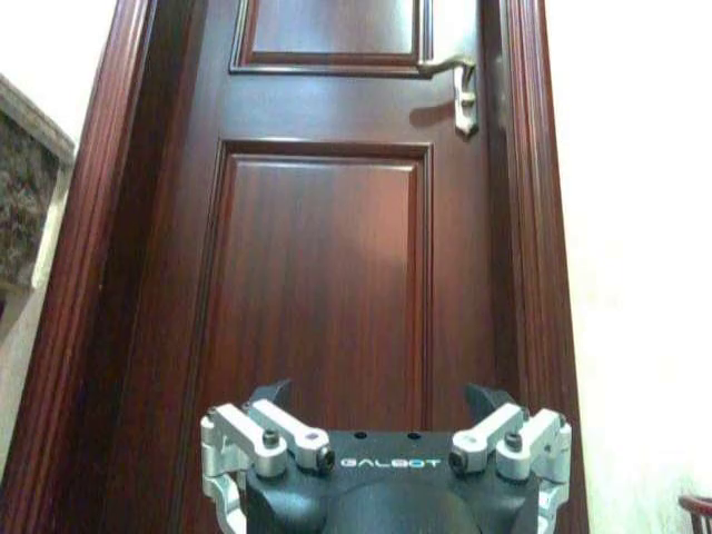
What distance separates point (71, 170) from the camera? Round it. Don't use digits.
sixty-four centimetres

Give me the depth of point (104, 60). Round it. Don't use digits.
sixty-nine centimetres

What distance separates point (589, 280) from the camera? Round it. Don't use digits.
fifty-seven centimetres

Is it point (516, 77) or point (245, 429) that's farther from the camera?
point (516, 77)

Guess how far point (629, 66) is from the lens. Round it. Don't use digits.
sixty-six centimetres

